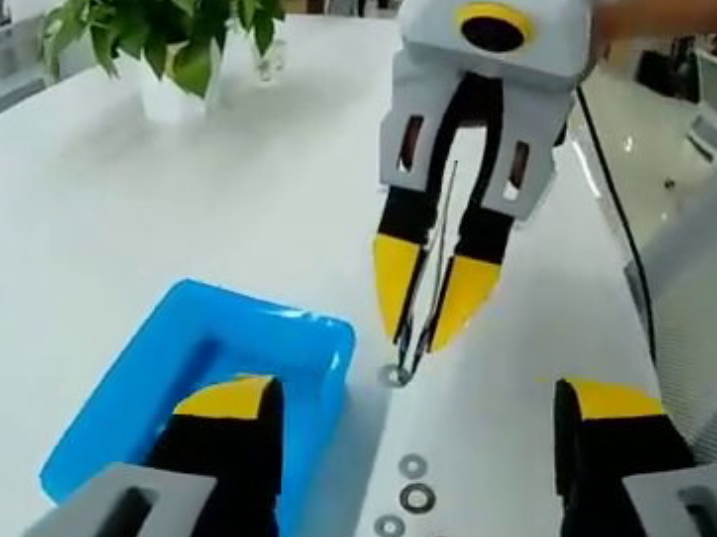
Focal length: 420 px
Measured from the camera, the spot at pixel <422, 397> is 260 millimetres away.
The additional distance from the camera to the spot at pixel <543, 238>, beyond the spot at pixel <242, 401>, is 287 millimetres.
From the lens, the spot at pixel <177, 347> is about 255 millimetres away.
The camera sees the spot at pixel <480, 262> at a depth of 172 millimetres.
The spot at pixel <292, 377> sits 267 millimetres from the camera.
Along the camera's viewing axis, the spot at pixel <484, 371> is 274 millimetres out.
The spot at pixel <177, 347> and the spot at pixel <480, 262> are 198 millimetres apart.
